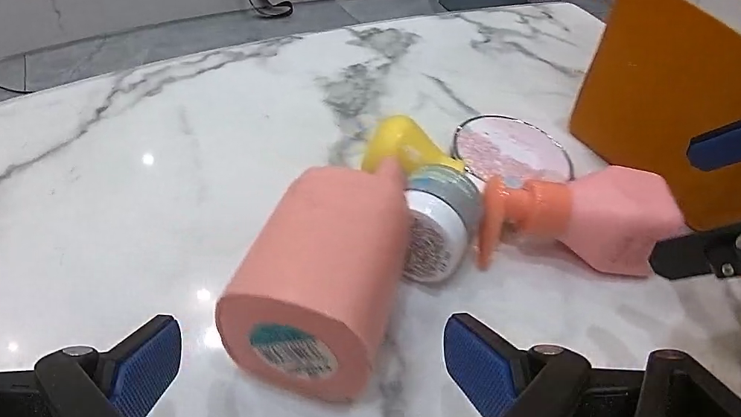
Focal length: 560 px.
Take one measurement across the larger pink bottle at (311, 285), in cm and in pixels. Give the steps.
Physical span ≈ 8.4 cm
Edge pixels: (278, 385), (352, 169)
Span in the image = sqrt((352 - 278)^2 + (385 - 169)^2) = 228 px
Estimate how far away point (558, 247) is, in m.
0.256
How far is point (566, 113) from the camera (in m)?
0.349
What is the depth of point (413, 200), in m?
0.216
